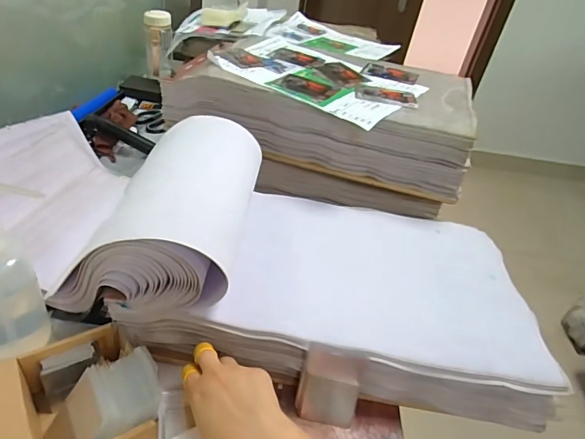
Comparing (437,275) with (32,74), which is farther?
(32,74)

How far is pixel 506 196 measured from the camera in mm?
2283

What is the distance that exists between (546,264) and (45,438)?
1.906 meters

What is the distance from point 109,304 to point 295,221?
0.880 feet

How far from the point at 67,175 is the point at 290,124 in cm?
34.4

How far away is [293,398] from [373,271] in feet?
0.602

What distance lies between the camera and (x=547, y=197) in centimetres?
206.7

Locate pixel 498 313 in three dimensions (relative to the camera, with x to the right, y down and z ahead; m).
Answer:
(0.216, 0.102, 0.488)

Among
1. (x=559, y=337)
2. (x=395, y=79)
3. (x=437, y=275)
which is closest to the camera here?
(x=437, y=275)

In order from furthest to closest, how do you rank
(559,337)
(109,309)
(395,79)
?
(559,337), (395,79), (109,309)

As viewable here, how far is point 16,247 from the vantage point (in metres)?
0.503

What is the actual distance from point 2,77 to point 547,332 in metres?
1.903

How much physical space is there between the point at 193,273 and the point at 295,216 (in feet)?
0.747

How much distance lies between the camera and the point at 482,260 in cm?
57.0

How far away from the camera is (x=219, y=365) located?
387 mm

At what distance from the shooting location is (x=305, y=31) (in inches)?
42.37

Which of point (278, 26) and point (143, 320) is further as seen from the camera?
point (278, 26)

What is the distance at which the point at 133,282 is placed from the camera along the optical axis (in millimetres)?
404

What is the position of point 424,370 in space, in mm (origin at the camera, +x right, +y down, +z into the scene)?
(125, 147, 429)

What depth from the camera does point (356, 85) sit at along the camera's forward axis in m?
0.677

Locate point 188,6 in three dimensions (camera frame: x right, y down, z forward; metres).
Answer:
(-0.300, -0.604, 1.195)

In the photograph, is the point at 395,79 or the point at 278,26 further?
the point at 278,26

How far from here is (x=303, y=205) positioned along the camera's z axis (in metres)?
0.615
